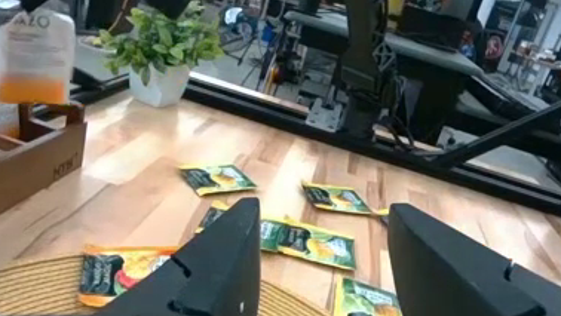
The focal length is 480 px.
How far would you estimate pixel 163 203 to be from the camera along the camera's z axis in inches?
19.19

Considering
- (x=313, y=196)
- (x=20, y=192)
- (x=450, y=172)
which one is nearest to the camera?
(x=20, y=192)

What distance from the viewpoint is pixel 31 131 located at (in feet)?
1.57

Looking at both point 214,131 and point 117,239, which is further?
point 214,131

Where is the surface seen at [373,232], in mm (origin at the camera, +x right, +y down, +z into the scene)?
(107, 85, 557)

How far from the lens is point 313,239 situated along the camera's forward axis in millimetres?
516

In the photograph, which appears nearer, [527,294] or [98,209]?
[527,294]

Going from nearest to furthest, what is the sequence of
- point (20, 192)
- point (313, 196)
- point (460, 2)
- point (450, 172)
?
point (20, 192), point (313, 196), point (450, 172), point (460, 2)

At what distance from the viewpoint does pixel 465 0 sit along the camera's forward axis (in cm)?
113.4

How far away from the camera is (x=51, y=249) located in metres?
0.38

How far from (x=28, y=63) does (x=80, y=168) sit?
0.426ft

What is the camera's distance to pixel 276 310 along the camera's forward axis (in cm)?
39.9

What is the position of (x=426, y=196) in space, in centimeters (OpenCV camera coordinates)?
(21.1, 5.5, 69.4)

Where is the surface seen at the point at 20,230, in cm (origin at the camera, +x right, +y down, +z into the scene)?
(-21.0, 5.9, 39.2)

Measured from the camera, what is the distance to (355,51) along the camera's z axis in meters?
0.72

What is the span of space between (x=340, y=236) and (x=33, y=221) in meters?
0.30

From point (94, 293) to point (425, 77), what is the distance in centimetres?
94.2

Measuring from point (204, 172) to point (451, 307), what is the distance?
50.8 cm

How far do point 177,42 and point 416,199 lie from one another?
0.41m

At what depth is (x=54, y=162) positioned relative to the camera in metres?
0.45

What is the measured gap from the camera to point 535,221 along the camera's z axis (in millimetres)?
712

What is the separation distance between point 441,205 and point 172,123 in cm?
39.6

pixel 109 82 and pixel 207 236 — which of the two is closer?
pixel 207 236
